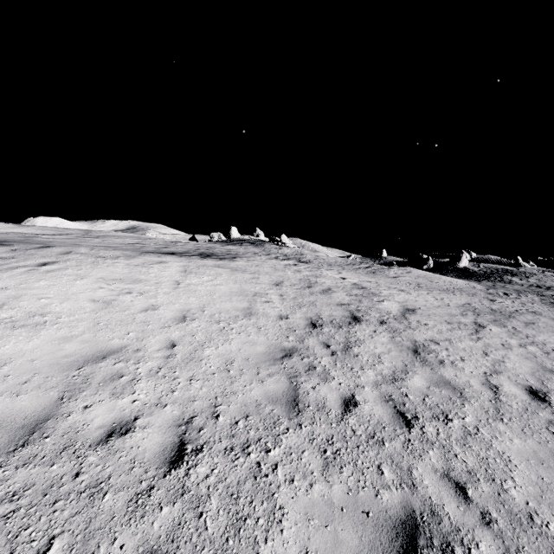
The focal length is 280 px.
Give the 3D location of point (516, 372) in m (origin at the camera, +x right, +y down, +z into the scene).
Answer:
(6.79, 2.71, 7.86)

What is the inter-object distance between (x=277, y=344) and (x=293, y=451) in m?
3.27

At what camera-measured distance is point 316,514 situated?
3453 millimetres

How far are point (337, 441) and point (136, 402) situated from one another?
11.4 feet

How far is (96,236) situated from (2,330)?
2419 cm

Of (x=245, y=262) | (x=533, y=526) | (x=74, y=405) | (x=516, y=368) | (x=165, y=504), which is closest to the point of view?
(x=165, y=504)

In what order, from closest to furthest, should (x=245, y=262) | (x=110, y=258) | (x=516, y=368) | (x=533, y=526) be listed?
(x=533, y=526) → (x=516, y=368) → (x=110, y=258) → (x=245, y=262)

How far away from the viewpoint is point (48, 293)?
7461mm

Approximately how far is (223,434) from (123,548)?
1735 millimetres

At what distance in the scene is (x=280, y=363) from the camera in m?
6.61

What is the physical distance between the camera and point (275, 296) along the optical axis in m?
11.3

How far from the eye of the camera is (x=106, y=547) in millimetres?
2875

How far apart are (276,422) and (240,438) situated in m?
0.71

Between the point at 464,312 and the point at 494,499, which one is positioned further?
the point at 464,312

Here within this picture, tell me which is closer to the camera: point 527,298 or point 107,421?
point 107,421

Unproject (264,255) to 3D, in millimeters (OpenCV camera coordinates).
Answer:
(-1289, -2178, 28453)

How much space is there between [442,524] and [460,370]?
5037 millimetres

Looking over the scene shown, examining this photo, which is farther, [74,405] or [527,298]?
[527,298]

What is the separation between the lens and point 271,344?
7414mm

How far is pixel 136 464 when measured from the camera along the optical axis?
12.4 ft

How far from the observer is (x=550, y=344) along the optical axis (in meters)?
10.4

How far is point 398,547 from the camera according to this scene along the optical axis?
3.21m

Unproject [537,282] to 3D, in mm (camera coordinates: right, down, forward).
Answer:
(38414, 831, 40906)
